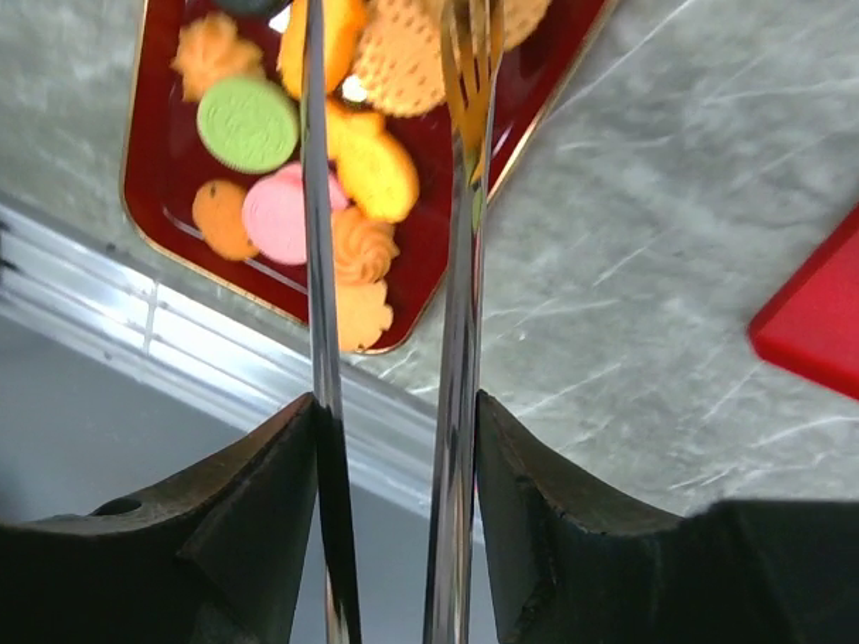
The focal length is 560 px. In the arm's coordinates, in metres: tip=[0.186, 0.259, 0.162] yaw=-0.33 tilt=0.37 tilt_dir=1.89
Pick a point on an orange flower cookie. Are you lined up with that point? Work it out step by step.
Orange flower cookie: at (212, 55)
Going straight down, the gripper lands at: (396, 405)
Error right in the image ≈ -0.117 m
Error up in the image ≈ 0.067 m
Image right, in the arm's axes = (cos(yaw), sin(yaw)) = (cos(-0.33), sin(-0.33)) = (0.946, -0.324)
Image up, in the arm's axes = (-sin(yaw), cos(yaw)) = (0.324, 0.946)
Move = error right * image right + error up * image up = -0.117 * (0.946, -0.324) + 0.067 * (0.324, 0.946) = (-0.089, 0.101) m
Target = tip + move = (0.186, 0.259) + (-0.089, 0.101) = (0.097, 0.360) m
Length of the move = sqrt((-0.089)^2 + 0.101^2) = 0.135 m
Lined up (within 0.02 m)? 0.135 >= 0.02, so no
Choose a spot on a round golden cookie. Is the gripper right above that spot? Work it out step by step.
Round golden cookie: at (398, 53)
Going straight down, the gripper lands at: (396, 405)
Error right in the image ≈ -0.032 m
Error up in the image ≈ 0.069 m
Image right, in the arm's axes = (cos(yaw), sin(yaw)) = (cos(-0.33), sin(-0.33)) = (0.946, -0.324)
Image up, in the arm's axes = (-sin(yaw), cos(yaw)) = (0.324, 0.946)
Move = error right * image right + error up * image up = -0.032 * (0.946, -0.324) + 0.069 * (0.324, 0.946) = (-0.008, 0.076) m
Target = tip + move = (0.186, 0.259) + (-0.008, 0.076) = (0.178, 0.335) m
Length of the move = sqrt((-0.008)^2 + 0.076^2) = 0.076 m
Lined up (within 0.02 m)? 0.076 >= 0.02, so no
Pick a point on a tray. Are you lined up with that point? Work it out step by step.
Tray: at (169, 163)
Going straight down, the gripper lands at: (396, 405)
Error right in the image ≈ -0.160 m
Error up in the image ≈ 0.015 m
Image right, in the arm's axes = (cos(yaw), sin(yaw)) = (cos(-0.33), sin(-0.33)) = (0.946, -0.324)
Image up, in the arm's axes = (-sin(yaw), cos(yaw)) = (0.324, 0.946)
Move = error right * image right + error up * image up = -0.160 * (0.946, -0.324) + 0.015 * (0.324, 0.946) = (-0.146, 0.066) m
Target = tip + move = (0.186, 0.259) + (-0.146, 0.066) = (0.040, 0.325) m
Length of the move = sqrt((-0.146)^2 + 0.066^2) = 0.160 m
Lined up (within 0.02 m)? 0.160 >= 0.02, so no
